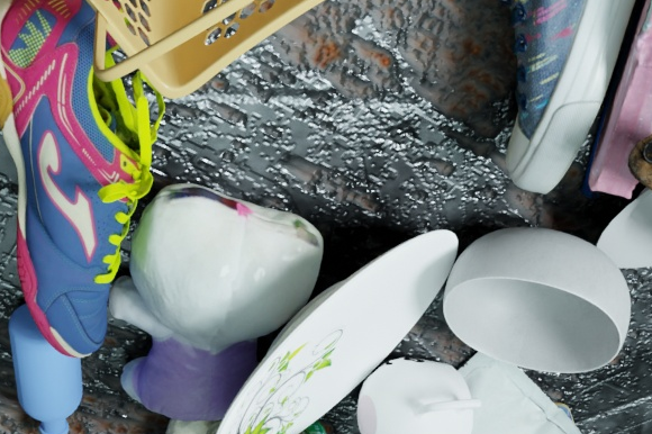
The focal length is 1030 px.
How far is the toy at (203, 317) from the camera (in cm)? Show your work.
Opposite edges: (245, 200), (158, 414)
Real size ≈ 16.3 cm
Size in the image = √((245 − 158)² + (414 − 200)²) = 231 px
Distance from the camera = focal length × real size / size in the image = 1030 × 16.3 / 231 = 72.7 cm
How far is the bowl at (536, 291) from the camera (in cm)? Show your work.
Opposite edges: (442, 300), (630, 300)
Real size ≈ 13.6 cm
Size in the image = 630 − 442 = 188 px
Distance from the camera = focal length × real size / size in the image = 1030 × 13.6 / 188 = 74.5 cm
